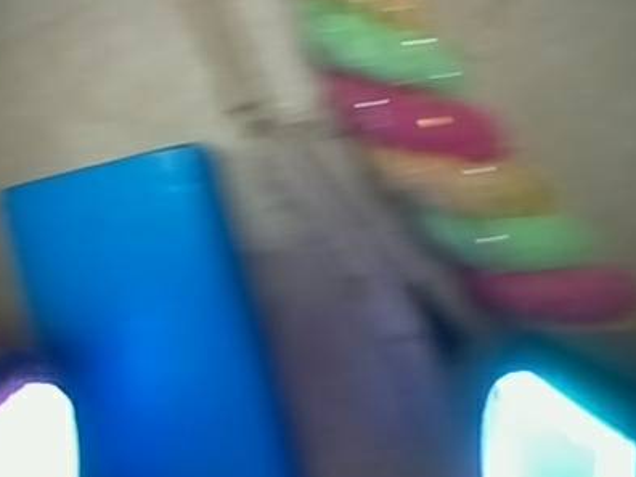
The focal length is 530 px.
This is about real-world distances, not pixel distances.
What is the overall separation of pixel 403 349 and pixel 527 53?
5.2 centimetres

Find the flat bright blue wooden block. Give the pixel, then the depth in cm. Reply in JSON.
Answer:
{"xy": [156, 352], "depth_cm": 7.5}

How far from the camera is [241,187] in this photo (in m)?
0.083

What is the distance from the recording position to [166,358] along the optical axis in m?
0.075

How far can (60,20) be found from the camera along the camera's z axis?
0.077 metres

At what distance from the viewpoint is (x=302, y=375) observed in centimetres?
8.8

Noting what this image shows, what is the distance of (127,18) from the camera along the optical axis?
0.078 m

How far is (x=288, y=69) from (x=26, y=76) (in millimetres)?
42

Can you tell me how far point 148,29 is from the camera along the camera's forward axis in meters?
0.078

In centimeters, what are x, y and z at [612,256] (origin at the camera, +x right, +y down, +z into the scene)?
(4.9, 0.3, 9.1)

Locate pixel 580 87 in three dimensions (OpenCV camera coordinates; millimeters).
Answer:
(43, -24, 87)

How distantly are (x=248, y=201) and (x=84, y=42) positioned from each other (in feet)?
0.119

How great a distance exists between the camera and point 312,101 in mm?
82

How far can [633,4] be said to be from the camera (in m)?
0.086
